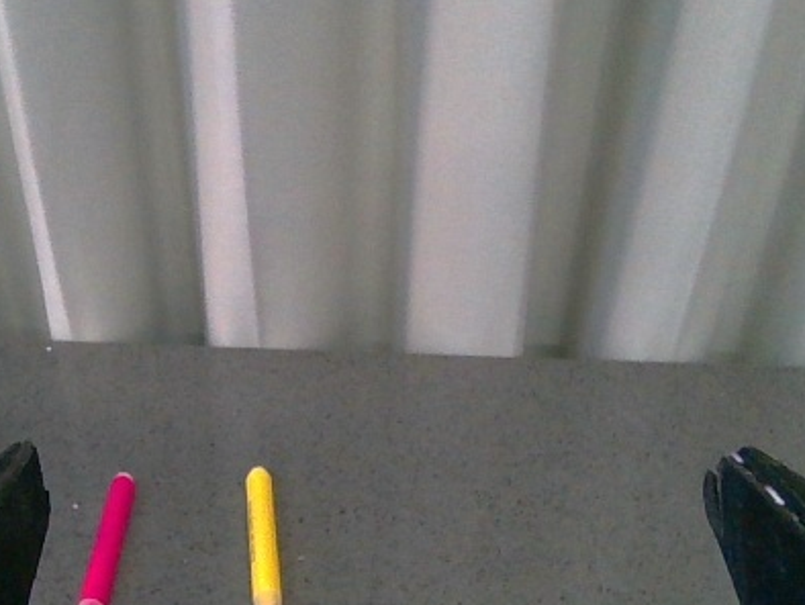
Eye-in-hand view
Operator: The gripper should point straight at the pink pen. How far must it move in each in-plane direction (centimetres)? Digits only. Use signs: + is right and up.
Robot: -11.6, -28.7
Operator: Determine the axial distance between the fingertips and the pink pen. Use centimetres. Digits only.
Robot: 21.6
